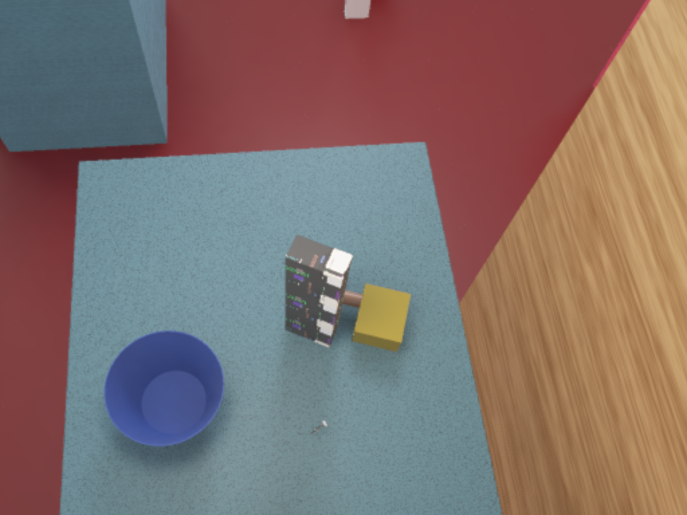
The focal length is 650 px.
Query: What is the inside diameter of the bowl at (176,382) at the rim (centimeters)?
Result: Around 15.7cm
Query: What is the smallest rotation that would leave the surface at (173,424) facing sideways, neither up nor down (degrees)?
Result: Around 89°
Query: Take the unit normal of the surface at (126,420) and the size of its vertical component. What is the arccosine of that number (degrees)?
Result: Around 69°
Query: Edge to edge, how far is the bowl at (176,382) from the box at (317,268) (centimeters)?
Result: Around 11.8cm
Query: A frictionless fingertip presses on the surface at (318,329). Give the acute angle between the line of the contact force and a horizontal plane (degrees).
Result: Around 0°
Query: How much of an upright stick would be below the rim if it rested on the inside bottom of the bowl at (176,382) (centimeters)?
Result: Around 8.2cm
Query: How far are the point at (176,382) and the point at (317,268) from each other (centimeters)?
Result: Around 32.1cm
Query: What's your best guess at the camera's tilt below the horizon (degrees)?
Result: Around 62°
